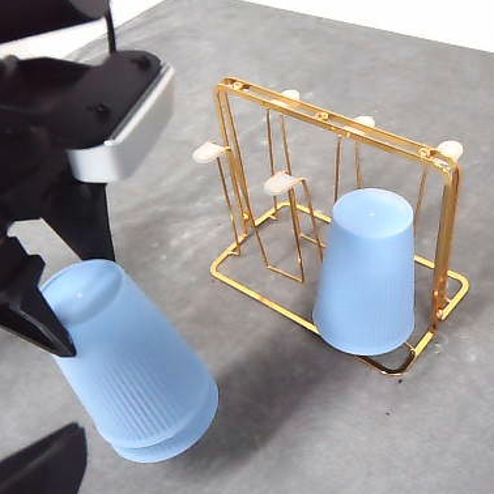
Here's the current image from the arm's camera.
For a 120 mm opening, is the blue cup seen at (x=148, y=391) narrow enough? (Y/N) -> Y
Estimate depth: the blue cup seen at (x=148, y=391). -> 359 mm
